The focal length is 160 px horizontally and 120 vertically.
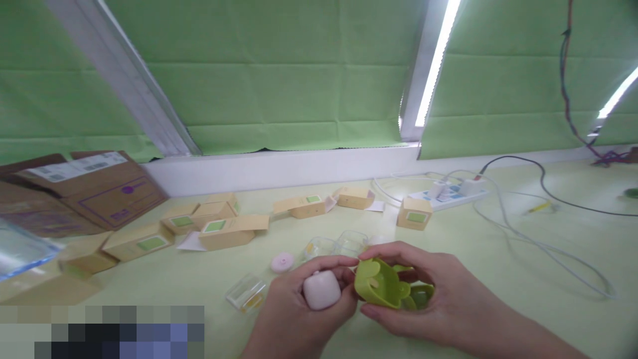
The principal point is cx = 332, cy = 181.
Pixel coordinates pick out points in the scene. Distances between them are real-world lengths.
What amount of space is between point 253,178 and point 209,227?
259mm

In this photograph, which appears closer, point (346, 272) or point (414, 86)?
point (346, 272)

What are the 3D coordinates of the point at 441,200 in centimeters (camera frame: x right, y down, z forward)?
(27.0, 6.1, 40.1)

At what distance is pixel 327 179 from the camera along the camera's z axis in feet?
1.786

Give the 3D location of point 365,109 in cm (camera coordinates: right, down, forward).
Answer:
(11.3, -32.8, 55.8)

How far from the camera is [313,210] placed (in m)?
0.388

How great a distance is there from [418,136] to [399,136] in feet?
0.268

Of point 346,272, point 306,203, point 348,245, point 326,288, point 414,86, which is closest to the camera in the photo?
point 326,288

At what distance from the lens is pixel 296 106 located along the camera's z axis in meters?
0.520

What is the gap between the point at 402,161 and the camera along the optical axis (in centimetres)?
55.7

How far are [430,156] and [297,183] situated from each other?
47.8 centimetres

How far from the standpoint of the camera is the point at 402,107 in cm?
56.1

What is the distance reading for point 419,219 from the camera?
1.049 ft

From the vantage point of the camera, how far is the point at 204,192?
52.7 cm

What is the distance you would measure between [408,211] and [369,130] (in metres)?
0.406

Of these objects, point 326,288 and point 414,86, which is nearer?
point 326,288

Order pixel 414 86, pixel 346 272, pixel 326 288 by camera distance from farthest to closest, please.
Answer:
1. pixel 414 86
2. pixel 346 272
3. pixel 326 288

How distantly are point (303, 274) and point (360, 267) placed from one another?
0.189 feet

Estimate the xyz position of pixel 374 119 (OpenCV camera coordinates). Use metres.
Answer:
(0.149, -0.289, 0.572)

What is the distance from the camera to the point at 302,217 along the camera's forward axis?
0.384 m

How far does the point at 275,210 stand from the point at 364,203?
21.3cm

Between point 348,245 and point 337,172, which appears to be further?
point 337,172

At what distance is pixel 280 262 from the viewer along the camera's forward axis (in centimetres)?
24.4
